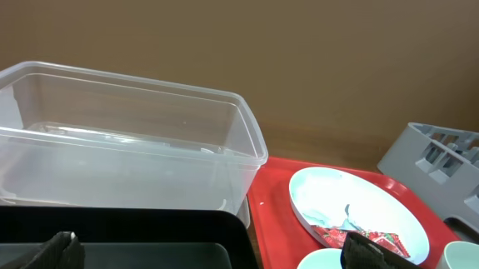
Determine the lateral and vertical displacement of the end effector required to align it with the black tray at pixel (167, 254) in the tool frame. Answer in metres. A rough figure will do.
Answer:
0.05 metres to the left / 0.14 metres down
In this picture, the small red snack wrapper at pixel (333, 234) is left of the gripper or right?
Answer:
right
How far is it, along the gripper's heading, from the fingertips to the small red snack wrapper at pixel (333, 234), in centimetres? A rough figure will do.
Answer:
about 18 centimetres
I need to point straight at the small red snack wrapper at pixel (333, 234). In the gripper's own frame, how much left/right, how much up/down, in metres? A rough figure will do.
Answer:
0.15 metres to the right / 0.17 metres down
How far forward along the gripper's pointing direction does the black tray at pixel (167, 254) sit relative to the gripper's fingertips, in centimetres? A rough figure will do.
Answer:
about 13 centimetres
